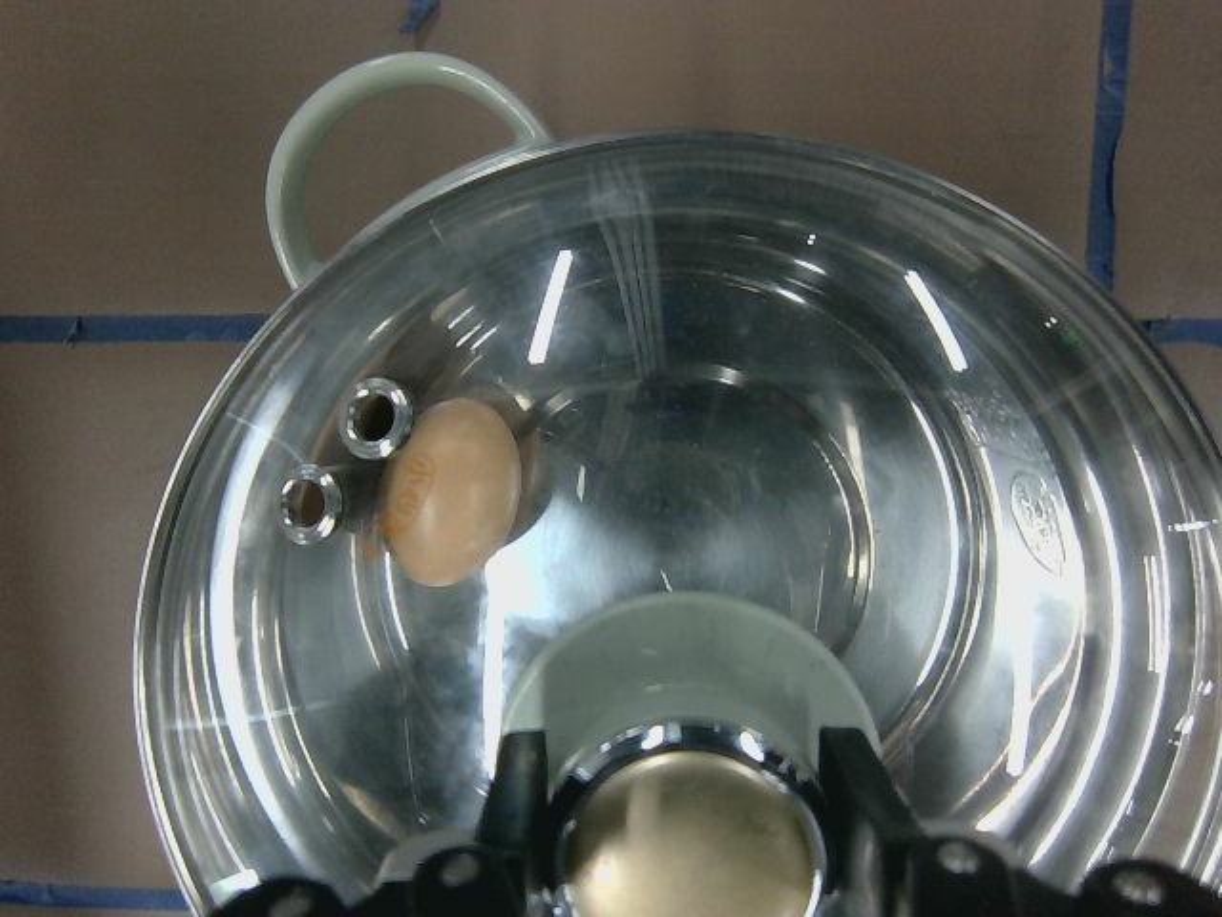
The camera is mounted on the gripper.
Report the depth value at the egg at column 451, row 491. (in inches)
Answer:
Estimated at 10 inches.
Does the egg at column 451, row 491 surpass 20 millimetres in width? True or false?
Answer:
True.
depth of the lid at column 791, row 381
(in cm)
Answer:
Looks like 28 centimetres.
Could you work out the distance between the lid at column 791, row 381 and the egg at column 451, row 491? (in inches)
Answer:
That's roughly 4 inches.
